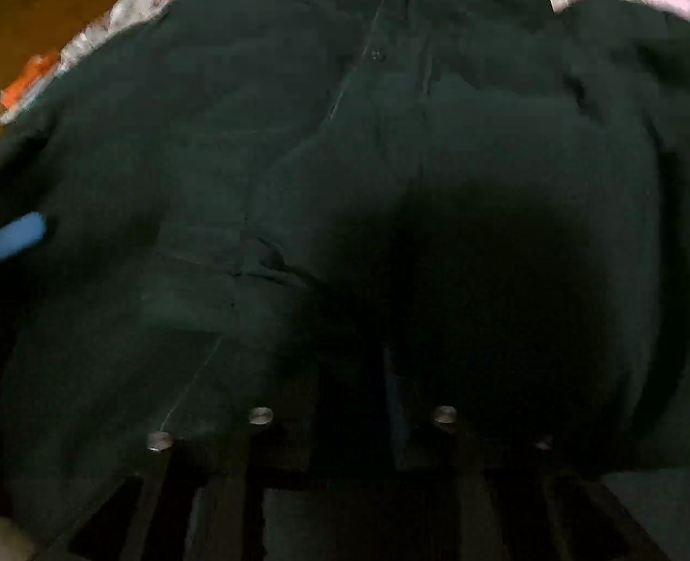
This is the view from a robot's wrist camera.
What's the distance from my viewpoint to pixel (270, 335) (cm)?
roughly 14.0cm
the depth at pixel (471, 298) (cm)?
roughly 13.1cm
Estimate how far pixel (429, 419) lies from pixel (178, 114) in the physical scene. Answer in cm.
roughly 22.4cm
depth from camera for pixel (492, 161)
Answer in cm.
roughly 14.8cm
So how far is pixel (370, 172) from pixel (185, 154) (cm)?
roughly 11.2cm
